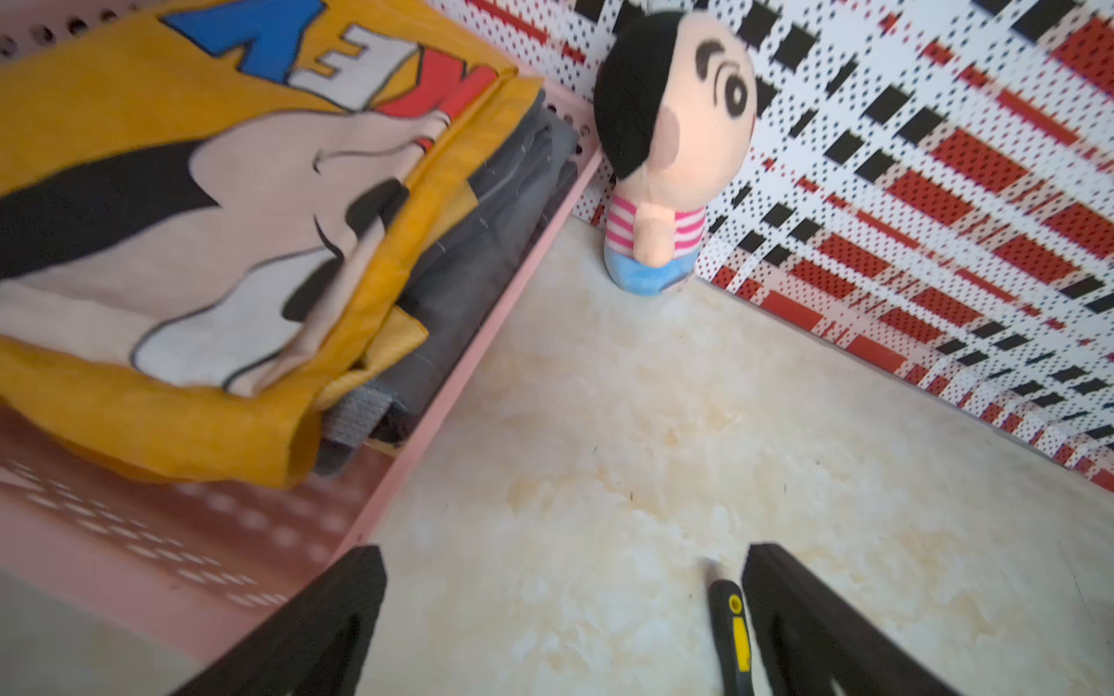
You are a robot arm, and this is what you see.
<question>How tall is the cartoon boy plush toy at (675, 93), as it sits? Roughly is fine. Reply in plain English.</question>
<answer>It stands 16 cm high.</answer>
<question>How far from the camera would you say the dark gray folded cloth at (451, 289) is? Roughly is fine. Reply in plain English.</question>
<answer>About 20 cm.</answer>
